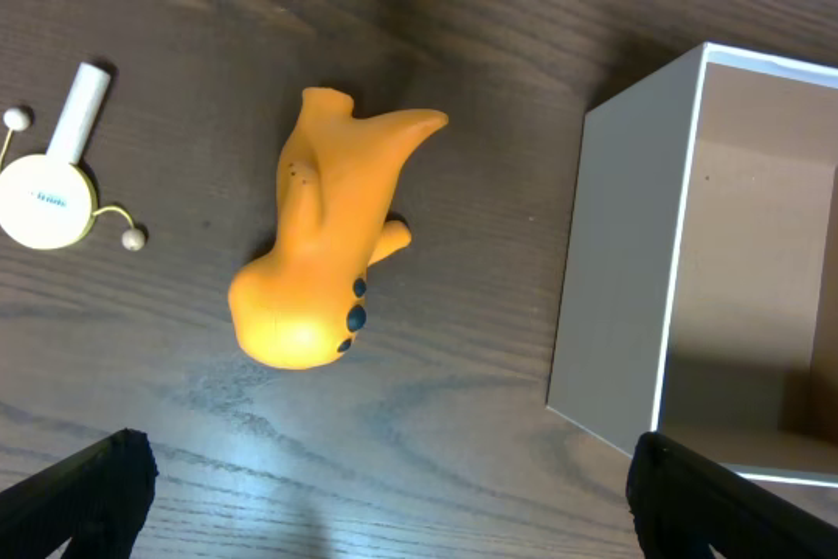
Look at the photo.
Is the orange animal toy located at x=298, y=288 left or right of the fingertips from this viewpoint?
(A) right
(B) left
(B) left

Considering only straight-line distance, is the eye located at x=357, y=315 within 0.3 m of the gripper's fingertips?
(A) No
(B) Yes
(B) Yes

